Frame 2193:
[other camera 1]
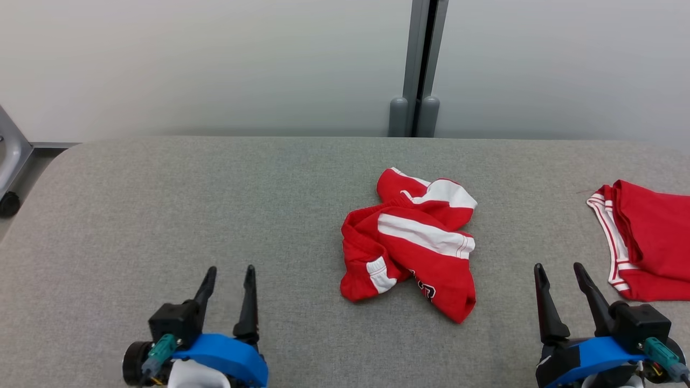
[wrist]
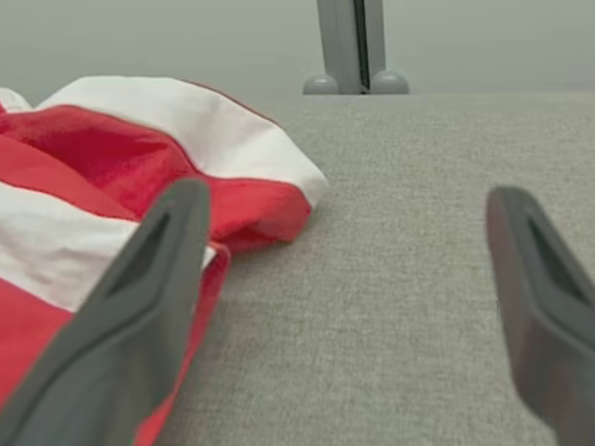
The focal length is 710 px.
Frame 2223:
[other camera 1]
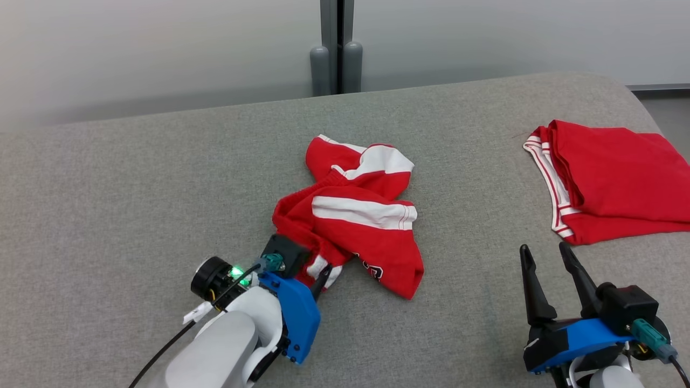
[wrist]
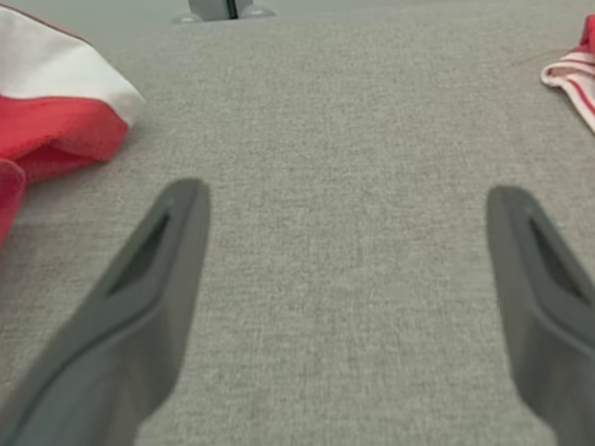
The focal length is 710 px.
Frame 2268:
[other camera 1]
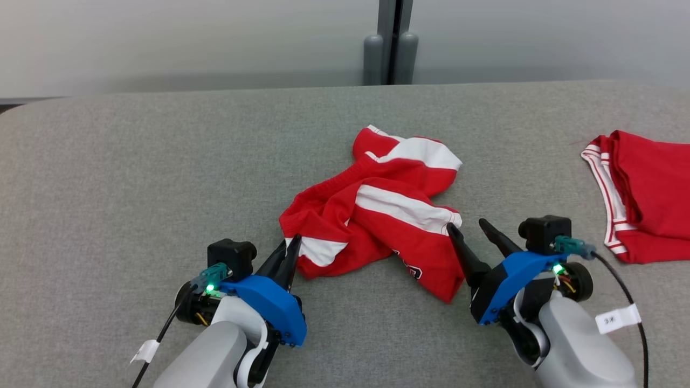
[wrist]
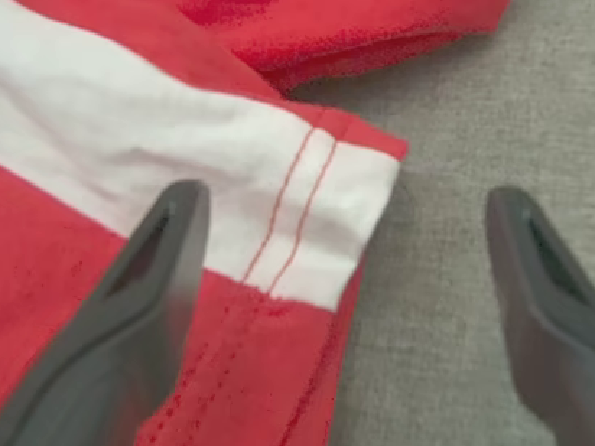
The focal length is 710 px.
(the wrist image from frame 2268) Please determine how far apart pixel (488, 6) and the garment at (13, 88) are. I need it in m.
0.107

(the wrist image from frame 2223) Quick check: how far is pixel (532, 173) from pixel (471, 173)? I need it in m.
0.022

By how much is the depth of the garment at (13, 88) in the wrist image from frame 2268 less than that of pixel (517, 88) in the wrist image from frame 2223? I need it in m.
0.174

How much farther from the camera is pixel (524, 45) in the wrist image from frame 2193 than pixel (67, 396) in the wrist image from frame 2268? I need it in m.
0.603

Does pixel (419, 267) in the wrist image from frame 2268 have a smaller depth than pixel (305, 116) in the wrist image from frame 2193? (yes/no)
Yes

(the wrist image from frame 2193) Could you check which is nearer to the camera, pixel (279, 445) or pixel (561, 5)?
pixel (279, 445)

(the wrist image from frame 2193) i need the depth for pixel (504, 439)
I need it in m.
0.210

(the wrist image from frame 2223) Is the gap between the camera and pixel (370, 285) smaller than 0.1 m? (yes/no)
No

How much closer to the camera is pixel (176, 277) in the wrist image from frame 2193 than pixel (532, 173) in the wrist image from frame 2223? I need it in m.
0.164

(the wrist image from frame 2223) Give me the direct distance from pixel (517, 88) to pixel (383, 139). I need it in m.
0.070

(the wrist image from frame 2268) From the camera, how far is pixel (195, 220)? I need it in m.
0.095

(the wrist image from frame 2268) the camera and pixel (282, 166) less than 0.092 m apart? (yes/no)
No

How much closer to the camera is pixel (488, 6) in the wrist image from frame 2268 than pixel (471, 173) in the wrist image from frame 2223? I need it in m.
0.093

